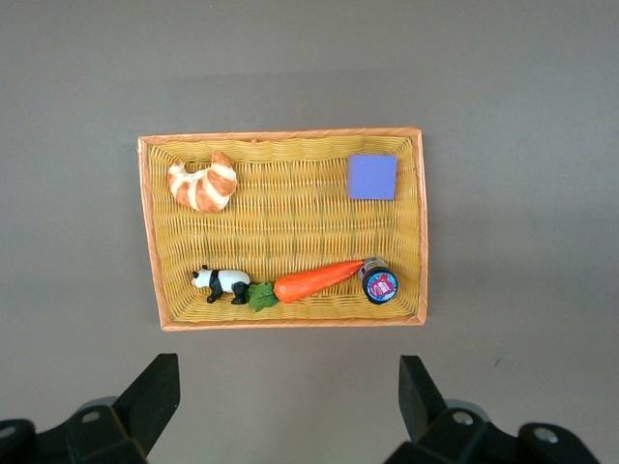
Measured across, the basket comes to 28 cm.
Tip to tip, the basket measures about 40 cm.
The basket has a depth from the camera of 59 cm.
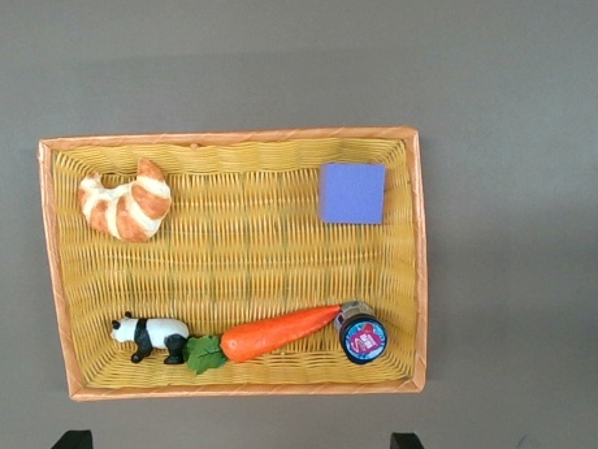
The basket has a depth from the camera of 59 cm.
